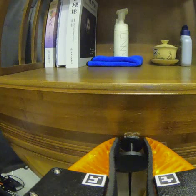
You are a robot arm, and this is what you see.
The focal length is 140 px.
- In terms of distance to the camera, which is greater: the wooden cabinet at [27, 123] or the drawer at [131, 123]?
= wooden cabinet
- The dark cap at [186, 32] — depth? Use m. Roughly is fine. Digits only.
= 0.28
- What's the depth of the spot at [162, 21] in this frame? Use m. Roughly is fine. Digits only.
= 0.37
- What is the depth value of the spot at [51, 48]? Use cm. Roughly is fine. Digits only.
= 36
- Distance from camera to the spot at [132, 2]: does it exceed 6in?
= yes
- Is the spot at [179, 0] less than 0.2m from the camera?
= no
